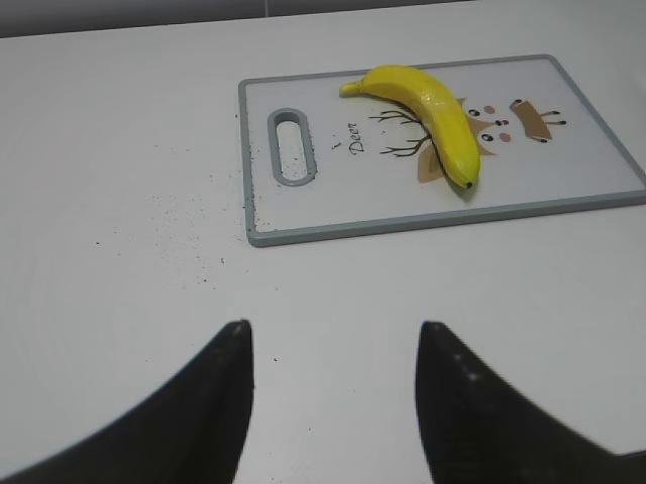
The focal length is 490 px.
### Gripper pointing at the banana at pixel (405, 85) with under 4 cm of offset from its axis?
(A) No
(B) Yes
(A)

### Hey, is the cutting board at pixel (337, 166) within 16 cm of your fingertips right now?
(A) Yes
(B) No
(B)

### How far in front of the tool tip does the banana sit along the gripper's axis, ignoring sideways offset?
(A) 25 cm
(B) 41 cm
(B)

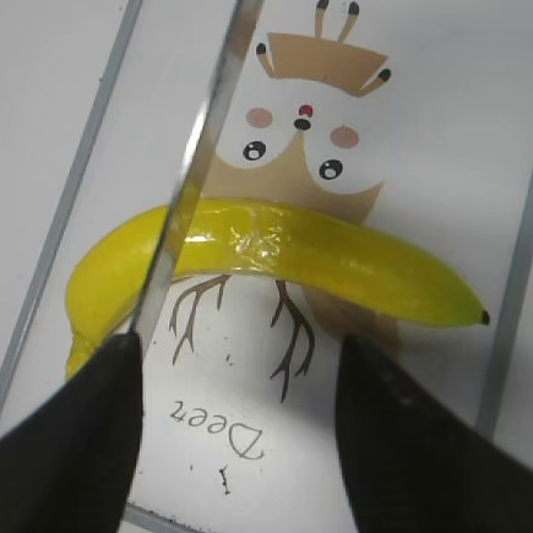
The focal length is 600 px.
### Gripper pointing at the blade at pixel (213, 110) with under 4 cm of offset from its axis?
(A) Yes
(B) No
(A)

### Hey, is the banana within 6.3 cm of your fingertips right now?
(A) No
(B) Yes
(A)

### How far in front of the tool tip does the blade at pixel (213, 110) sit along the gripper's axis, ignoring sideways offset?
(A) 19 cm
(B) 40 cm
(A)

